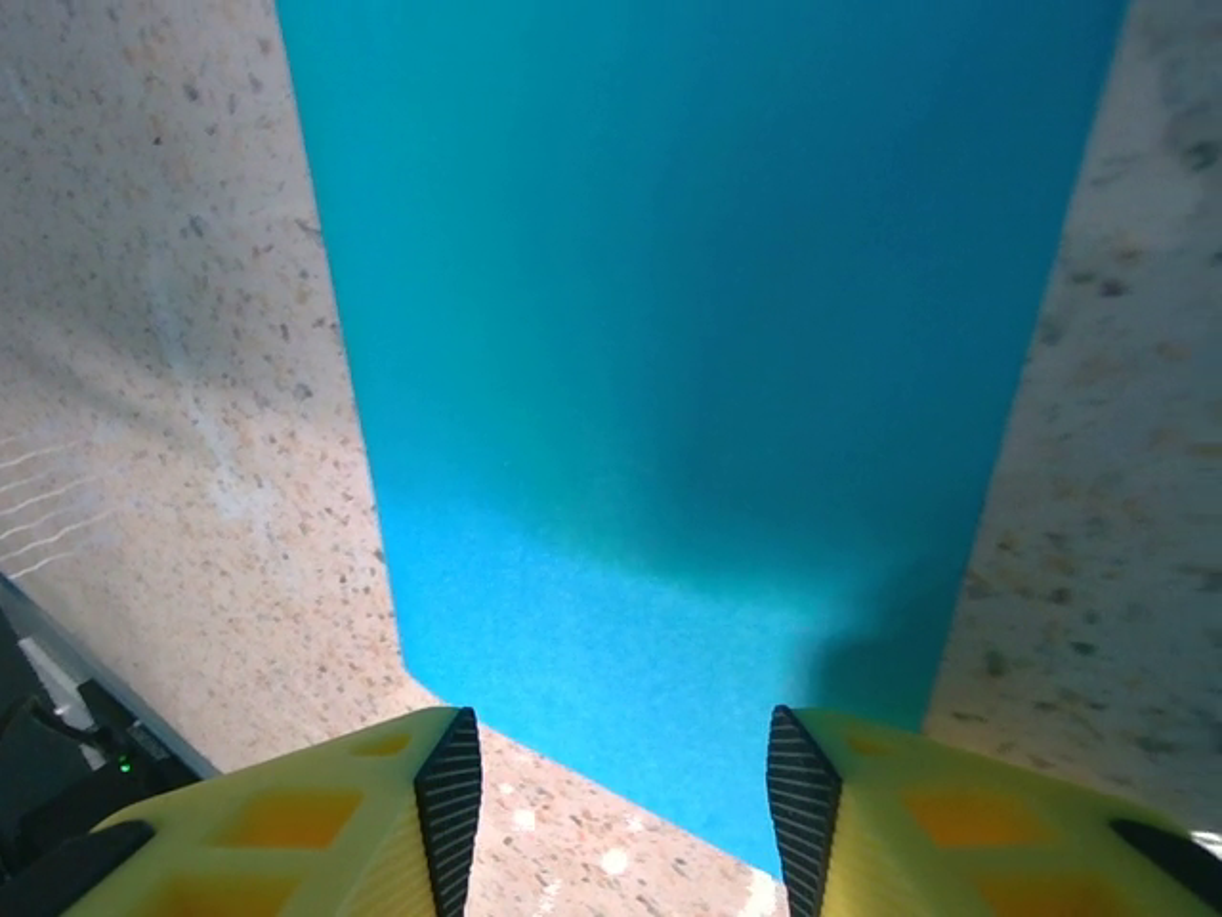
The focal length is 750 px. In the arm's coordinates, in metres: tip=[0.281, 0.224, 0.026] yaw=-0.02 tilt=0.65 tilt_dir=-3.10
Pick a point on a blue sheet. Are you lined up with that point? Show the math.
Blue sheet: pixel (690, 268)
Going straight down, the gripper lands at: (705, 656)
Offset right in the picture: about -0.003 m
Offset up in the picture: about 0.054 m
Picture right, in the arm's axes = (cos(yaw), sin(yaw)) = (cos(-0.02), sin(-0.02)) = (1.000, -0.020)
Picture up, in the arm's axes = (-sin(yaw), cos(yaw)) = (0.020, 1.000)
Move = offset right * picture right + offset up * picture up = -0.003 * (1.000, -0.020) + 0.054 * (0.020, 1.000) = (-0.002, 0.054) m
Goal = tip + move = (0.281, 0.224) + (-0.002, 0.054) = (0.279, 0.278) m
Distance to move = sqrt((-0.002)^2 + 0.054^2) = 0.054 m
Lined up (within 0.02 m)? 0.054 >= 0.02, so no
